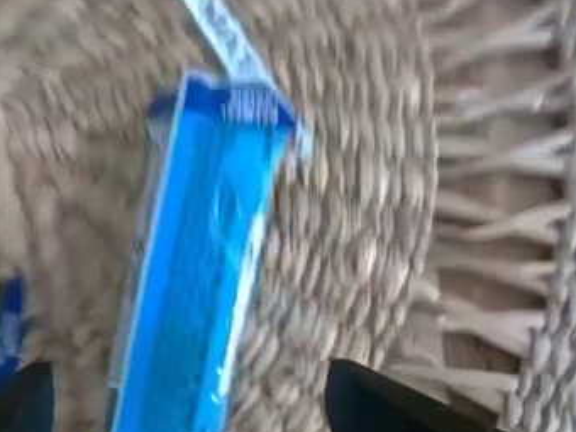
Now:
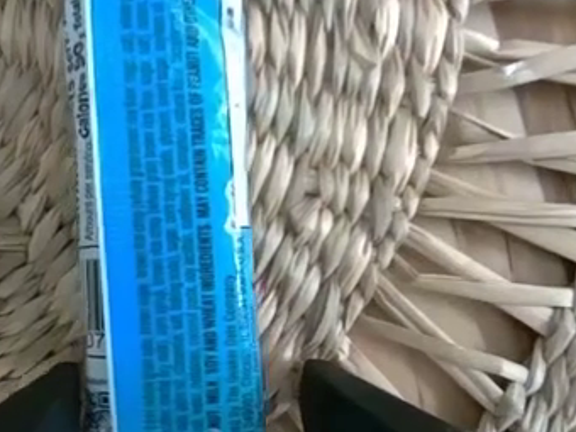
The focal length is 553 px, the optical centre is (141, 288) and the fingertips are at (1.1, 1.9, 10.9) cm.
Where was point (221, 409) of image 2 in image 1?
out of view
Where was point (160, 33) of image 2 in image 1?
[200, 248]
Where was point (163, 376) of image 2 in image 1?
out of view
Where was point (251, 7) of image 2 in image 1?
[273, 228]
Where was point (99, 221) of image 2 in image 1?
[124, 365]
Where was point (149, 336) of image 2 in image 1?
out of view
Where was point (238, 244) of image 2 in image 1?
[215, 407]
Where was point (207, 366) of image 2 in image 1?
out of view
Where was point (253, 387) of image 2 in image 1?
out of view
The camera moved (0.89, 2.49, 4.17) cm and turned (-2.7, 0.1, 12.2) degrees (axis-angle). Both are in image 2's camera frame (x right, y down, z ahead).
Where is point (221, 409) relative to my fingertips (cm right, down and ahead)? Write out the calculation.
In image 1: out of view, so can't triangulate
Depth ~ 9.3 cm
Right of the camera = (x - centre x) * depth / focal length = (221 - 141) * 9.3 / 553 = 1.3 cm
Down from the camera = (y - centre y) * depth / focal length = (409 - 288) * 9.3 / 553 = 2.0 cm
From the fingertips = (right, down, depth) - fingertips = (1.3, 2.0, 9.3) - (1.1, 1.9, 10.9) = (0.2, 0.1, -1.6) cm
Is that point where the fingertips would close? yes
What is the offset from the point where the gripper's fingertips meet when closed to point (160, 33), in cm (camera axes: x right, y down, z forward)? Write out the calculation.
In image 1: (200, 248)
Lens distortion: small
Without the rotation = (200, 248) rotated by (2.7, -0.1, -12.2) degrees = (187, 210)
Shift in y = 210 - 33 = 177 px
Pixels from centre = 210 - 288 = -78 px
Depth = (focal length * move down - pixels from centre * move ahead) / shift = (553 * 2.49 - (-78) * 4.17) / 177 = (1376.97 - (-325.26)) / 177 = 1702.23 / 177 = 9.6 cm
Right of the camera = (x - centre x) * depth / focal length = (160 - 141) * 9.6 / 553 = 0.3 cm
Down from the camera = (y - centre y) * depth / focal length = (33 - 288) * 9.6 / 553 = -4.4 cm
From the fingertips = (right, down, depth) - fingertips = (0.3, -4.4, 9.6) - (1.1, 1.9, 10.9) = (-0.8, -6.3, -1.3) cm
Is that point where the fingertips would close? no
